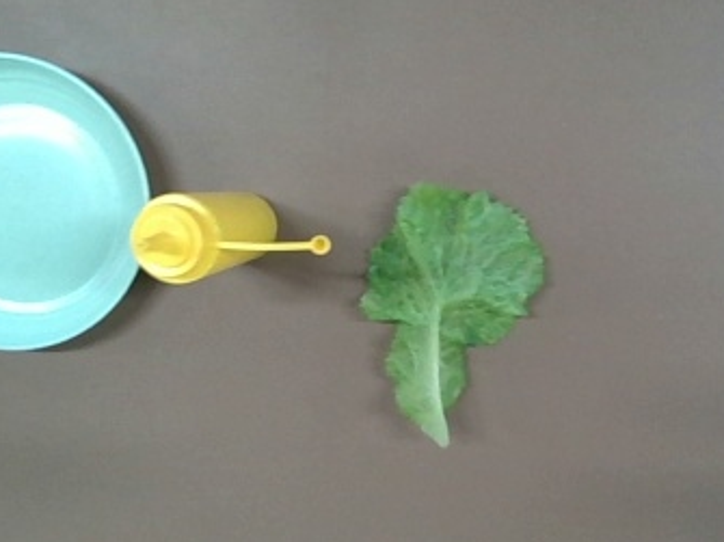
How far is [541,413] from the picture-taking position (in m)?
0.58

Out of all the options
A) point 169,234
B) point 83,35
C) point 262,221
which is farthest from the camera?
point 83,35

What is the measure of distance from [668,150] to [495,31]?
0.463 feet

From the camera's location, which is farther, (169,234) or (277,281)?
(277,281)

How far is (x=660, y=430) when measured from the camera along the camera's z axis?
572mm

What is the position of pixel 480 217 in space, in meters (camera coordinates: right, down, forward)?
(0.081, -0.036, 0.563)

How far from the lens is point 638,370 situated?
1.867 ft

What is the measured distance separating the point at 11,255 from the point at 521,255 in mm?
355

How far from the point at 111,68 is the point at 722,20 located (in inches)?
16.27

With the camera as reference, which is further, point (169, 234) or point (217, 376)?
point (217, 376)

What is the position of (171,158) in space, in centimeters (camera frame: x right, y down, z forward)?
(-13.0, -7.7, 59.4)

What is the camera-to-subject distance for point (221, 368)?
0.61 metres

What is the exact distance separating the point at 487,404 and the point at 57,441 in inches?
12.37

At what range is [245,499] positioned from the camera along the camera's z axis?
61.6 cm

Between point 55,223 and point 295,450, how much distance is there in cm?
23.0

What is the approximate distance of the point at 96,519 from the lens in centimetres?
63.2

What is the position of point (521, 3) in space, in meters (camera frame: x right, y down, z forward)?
(0.107, -0.178, 0.553)

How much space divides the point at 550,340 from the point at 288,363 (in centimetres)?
18.5

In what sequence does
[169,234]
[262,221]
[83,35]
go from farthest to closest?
[83,35], [262,221], [169,234]

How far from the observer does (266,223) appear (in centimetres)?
56.2

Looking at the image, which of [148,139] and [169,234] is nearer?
[169,234]

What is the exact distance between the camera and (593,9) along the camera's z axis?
1.795ft

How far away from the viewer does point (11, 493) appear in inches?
25.11
